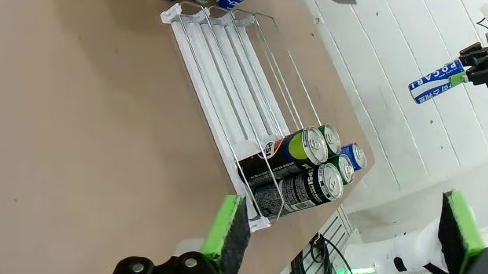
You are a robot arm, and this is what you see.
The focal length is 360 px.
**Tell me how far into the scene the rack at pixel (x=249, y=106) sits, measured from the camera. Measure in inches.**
26.1 inches

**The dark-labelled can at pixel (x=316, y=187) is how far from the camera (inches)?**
19.3 inches

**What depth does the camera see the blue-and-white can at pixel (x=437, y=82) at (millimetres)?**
755 millimetres

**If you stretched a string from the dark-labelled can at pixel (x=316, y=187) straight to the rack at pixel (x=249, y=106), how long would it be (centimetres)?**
23.0 centimetres

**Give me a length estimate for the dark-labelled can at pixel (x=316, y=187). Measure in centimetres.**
13.4 centimetres

